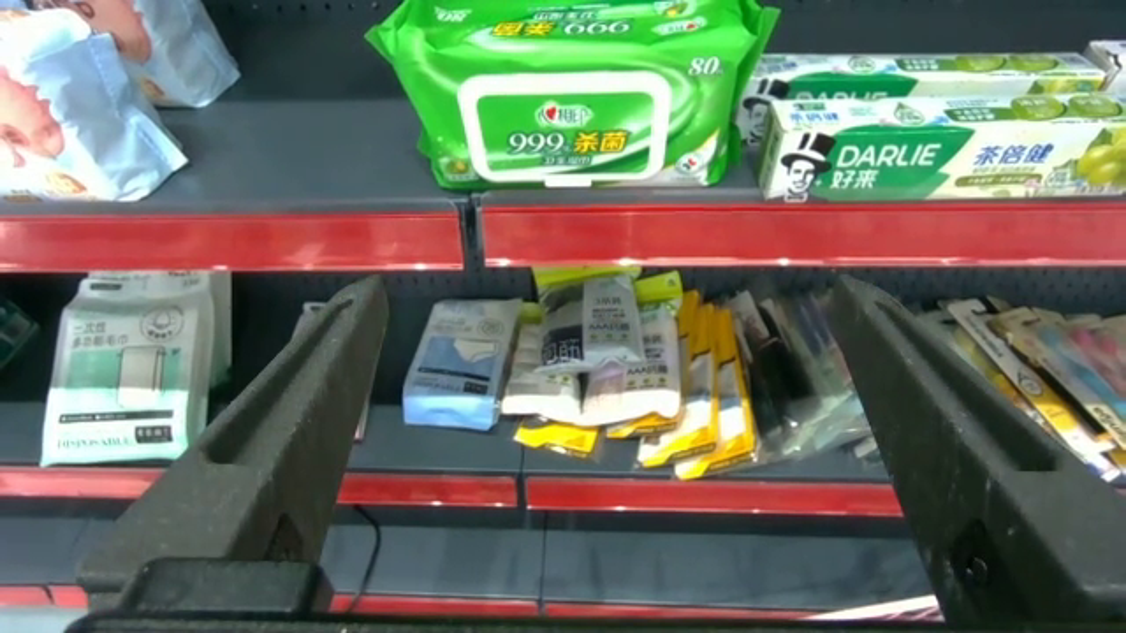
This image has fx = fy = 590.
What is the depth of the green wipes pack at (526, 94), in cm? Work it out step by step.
Real size ~ 18.3 cm
Edge pixels: (409, 94), (736, 94)
Size in the image = 736 - 409 = 327 px
Distance = focal length * real size / size in the image = 590 * 18.3 / 327 = 33.0 cm
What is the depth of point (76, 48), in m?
0.365
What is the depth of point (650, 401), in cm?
68.7
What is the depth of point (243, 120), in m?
0.482
